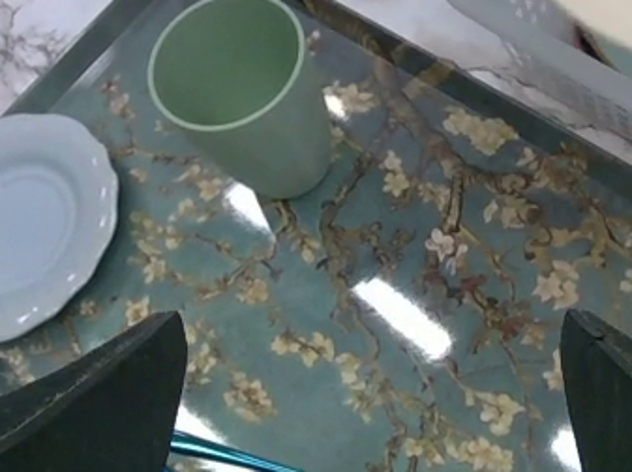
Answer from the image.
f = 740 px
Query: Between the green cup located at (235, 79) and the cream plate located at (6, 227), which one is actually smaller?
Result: the green cup
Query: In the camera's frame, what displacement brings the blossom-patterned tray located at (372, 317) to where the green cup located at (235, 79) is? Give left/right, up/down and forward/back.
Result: 0.074 metres left / 0.129 metres up / 0.000 metres back
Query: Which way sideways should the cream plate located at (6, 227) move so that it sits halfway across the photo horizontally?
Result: right
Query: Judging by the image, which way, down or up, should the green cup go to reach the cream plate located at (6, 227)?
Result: down
